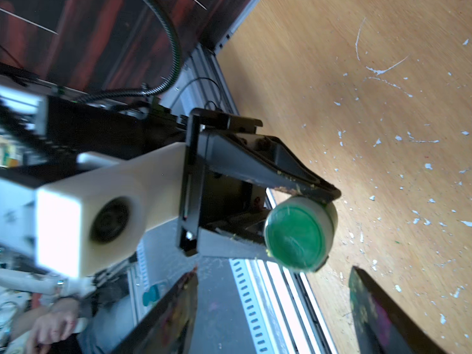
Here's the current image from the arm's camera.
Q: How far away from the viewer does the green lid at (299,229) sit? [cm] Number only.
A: 10.4
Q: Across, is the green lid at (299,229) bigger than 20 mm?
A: yes
